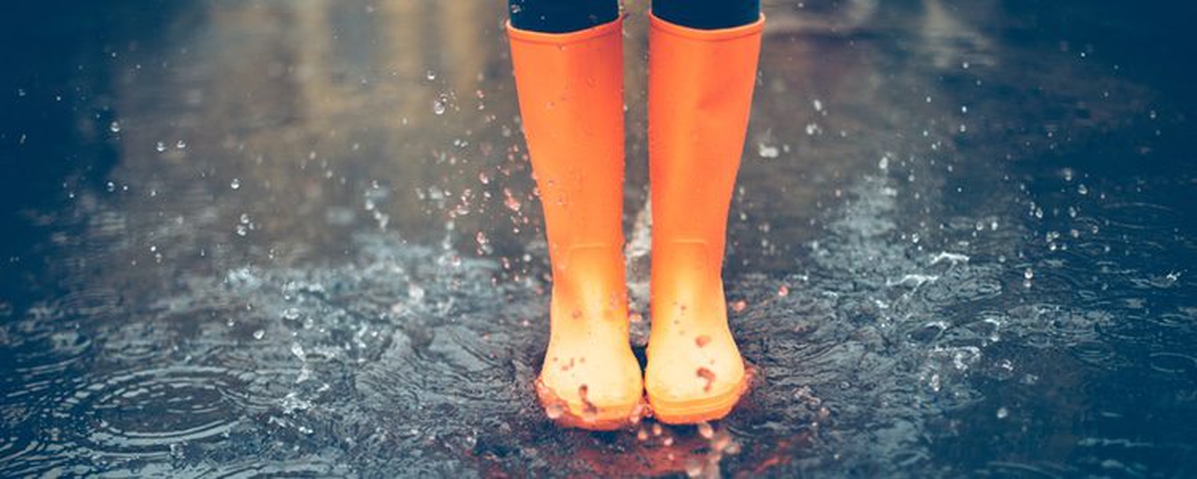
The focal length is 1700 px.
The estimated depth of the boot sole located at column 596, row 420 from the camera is 1.55 m.
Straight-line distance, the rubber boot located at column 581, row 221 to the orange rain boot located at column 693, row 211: 0.10 m.
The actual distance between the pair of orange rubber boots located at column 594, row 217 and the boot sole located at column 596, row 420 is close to 0.19 m.
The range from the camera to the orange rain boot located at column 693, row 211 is 1.56 m.
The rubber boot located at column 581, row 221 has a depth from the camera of 1.56 m.
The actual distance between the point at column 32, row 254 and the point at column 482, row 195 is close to 0.54 m.
